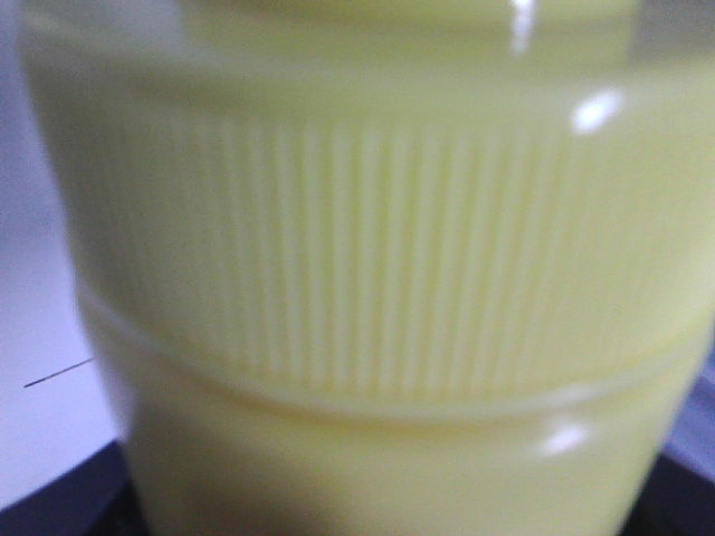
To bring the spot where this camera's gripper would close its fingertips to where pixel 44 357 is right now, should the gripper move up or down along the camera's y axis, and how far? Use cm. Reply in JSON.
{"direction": "down", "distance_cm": 2.2}

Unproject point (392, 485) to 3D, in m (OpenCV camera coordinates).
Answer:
(0.005, 0.030, 0.072)

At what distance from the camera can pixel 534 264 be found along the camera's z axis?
0.136 meters

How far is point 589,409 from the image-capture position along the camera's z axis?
4.36 inches

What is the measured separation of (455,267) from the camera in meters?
0.124

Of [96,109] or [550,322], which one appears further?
[96,109]

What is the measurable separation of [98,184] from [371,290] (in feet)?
0.310

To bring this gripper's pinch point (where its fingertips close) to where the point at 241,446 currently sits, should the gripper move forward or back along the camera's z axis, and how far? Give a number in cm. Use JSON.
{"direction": "back", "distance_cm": 3.4}

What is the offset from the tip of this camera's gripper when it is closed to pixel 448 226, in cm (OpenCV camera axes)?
(2.0, -3.9, 2.0)

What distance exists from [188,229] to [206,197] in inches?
0.50

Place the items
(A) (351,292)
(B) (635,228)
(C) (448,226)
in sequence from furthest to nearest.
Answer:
(B) (635,228) > (C) (448,226) > (A) (351,292)

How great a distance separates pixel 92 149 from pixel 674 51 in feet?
0.778

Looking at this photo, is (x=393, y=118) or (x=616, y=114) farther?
(x=616, y=114)

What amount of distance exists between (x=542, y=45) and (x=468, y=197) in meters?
0.071

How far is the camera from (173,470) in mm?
74

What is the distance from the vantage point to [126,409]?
0.236 ft

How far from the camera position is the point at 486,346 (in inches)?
4.27

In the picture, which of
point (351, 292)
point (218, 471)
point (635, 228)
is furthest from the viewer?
point (635, 228)

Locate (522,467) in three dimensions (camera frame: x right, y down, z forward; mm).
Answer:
(24, 30, 78)

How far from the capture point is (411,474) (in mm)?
78

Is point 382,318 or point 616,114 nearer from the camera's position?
point 382,318

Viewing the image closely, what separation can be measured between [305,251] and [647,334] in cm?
16.1

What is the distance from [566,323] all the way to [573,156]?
53mm

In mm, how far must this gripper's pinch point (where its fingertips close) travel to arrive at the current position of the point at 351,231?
38

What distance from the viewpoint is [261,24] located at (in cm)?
18.4

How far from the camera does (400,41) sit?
5.94 inches

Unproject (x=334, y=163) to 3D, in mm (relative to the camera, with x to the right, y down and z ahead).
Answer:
(-5, -24, 143)
